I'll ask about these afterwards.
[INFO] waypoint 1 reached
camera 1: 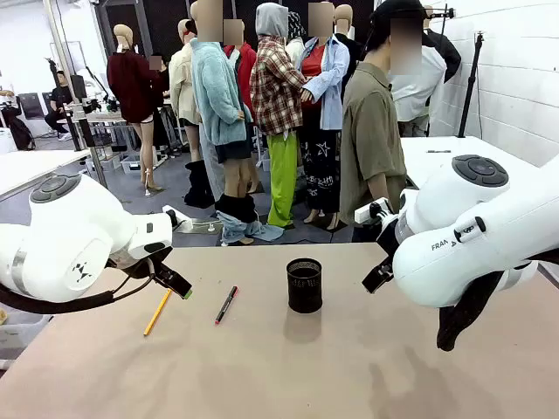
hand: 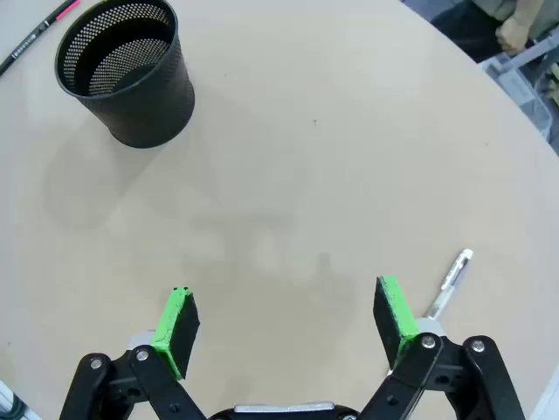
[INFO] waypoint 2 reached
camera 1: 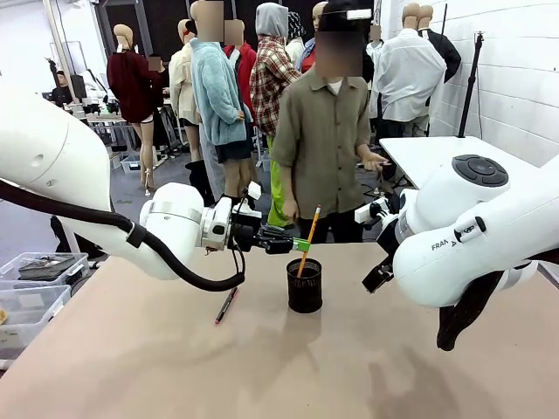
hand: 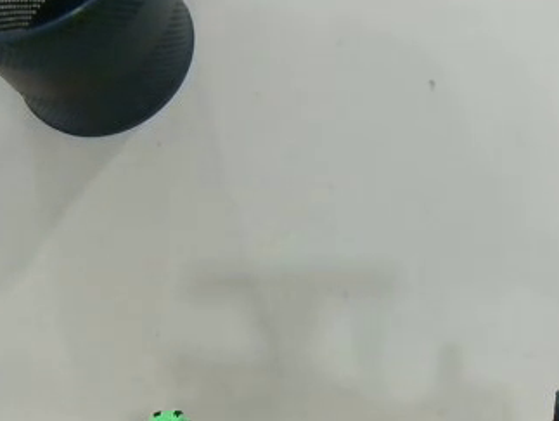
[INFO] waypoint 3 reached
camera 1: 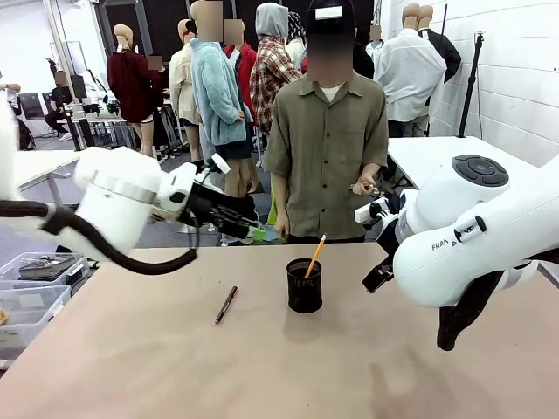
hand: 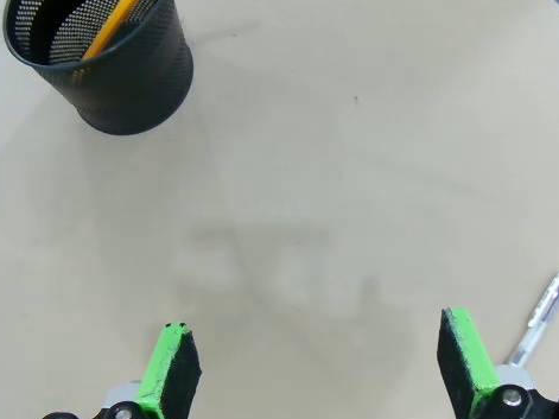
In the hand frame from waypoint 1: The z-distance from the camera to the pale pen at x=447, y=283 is 10.4 inches.
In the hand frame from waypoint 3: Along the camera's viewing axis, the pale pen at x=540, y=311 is 9.9 inches out.
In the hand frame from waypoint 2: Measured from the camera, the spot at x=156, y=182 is 10.0 inches away.
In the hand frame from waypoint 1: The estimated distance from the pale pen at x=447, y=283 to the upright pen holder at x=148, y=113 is 11.3 inches.
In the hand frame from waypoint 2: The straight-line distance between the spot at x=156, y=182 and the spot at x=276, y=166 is 1.9 inches.
